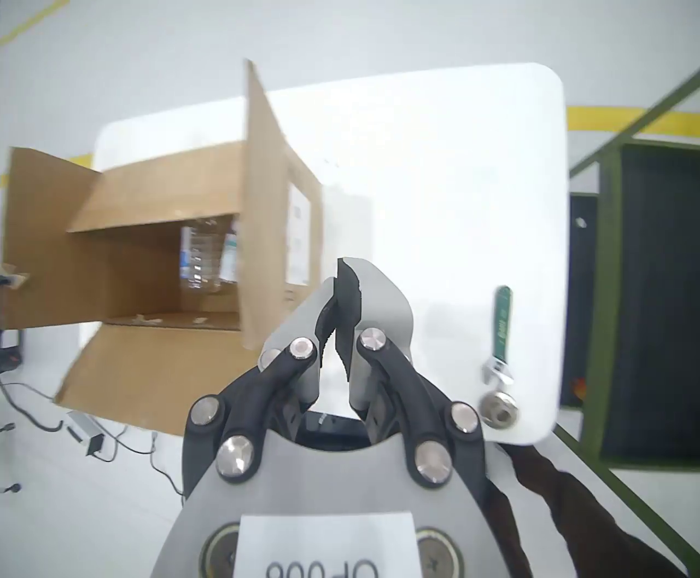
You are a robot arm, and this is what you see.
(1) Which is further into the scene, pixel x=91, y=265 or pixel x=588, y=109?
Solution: pixel x=588, y=109
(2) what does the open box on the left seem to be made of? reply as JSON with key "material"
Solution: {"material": "cardboard"}
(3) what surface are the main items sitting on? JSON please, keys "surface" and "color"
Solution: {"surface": "table", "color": "white"}
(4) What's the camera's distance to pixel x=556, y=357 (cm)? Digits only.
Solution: 36.7
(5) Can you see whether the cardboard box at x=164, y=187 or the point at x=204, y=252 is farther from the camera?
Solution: point at x=204, y=252
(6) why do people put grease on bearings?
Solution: Grease cuts friction and wear between the moving parts and helps keep out dirt and moisture.
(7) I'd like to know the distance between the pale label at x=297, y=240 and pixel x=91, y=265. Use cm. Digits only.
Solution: 31.0
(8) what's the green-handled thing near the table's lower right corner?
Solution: It looks like an adjustable wrench with a green grip.
